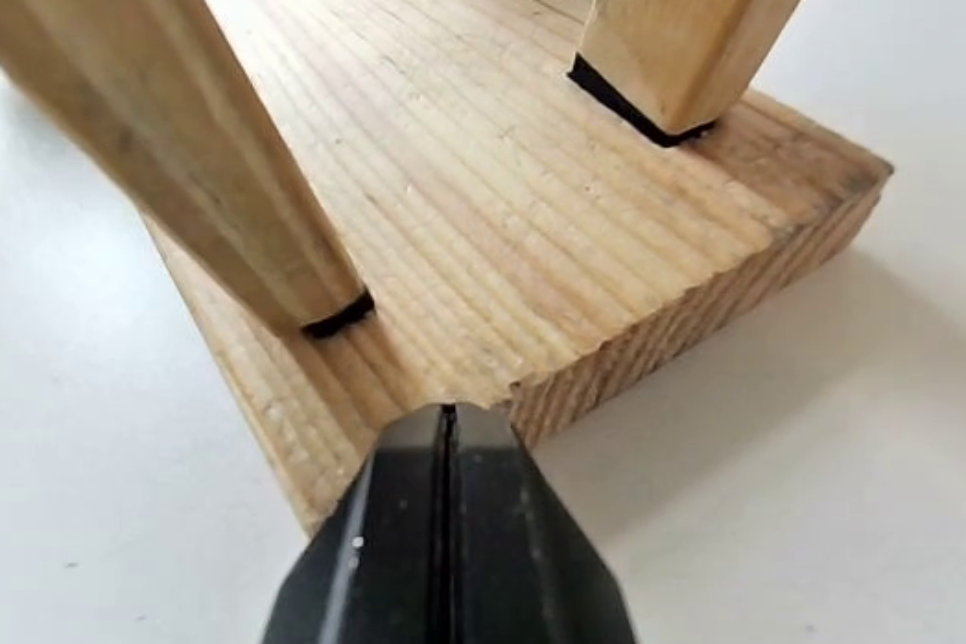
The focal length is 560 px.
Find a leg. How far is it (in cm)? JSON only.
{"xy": [85, 4], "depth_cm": 6.0}
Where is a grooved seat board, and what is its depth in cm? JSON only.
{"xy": [544, 253], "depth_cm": 11.6}
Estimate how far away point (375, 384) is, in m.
0.104
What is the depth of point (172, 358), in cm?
13.3
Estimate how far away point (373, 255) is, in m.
0.120
